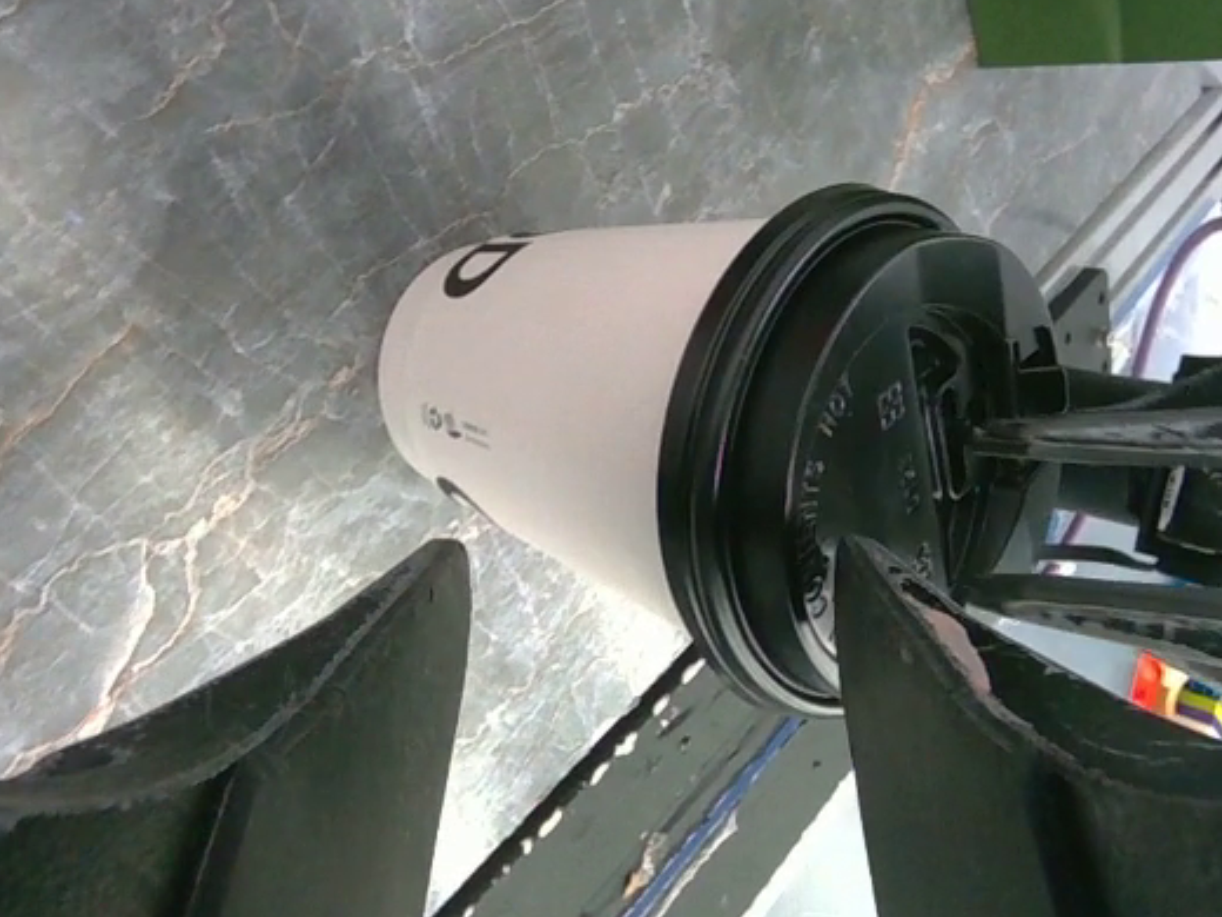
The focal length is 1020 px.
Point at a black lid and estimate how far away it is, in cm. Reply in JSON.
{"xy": [875, 325], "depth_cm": 15.1}
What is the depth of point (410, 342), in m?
0.215
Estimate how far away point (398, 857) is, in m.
0.107
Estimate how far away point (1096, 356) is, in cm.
50.9
